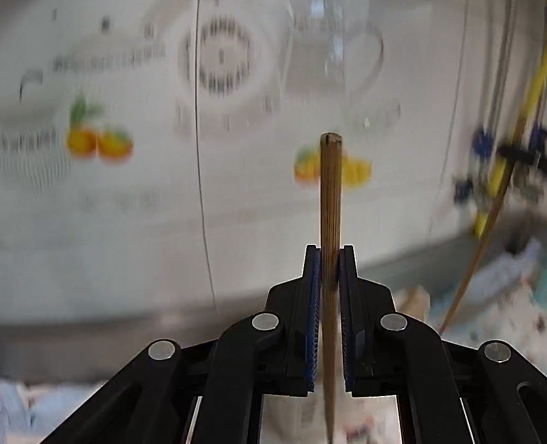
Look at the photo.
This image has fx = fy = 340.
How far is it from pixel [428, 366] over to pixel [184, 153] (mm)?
Roughly 282 mm in a straight line.
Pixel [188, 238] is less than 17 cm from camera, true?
Nope
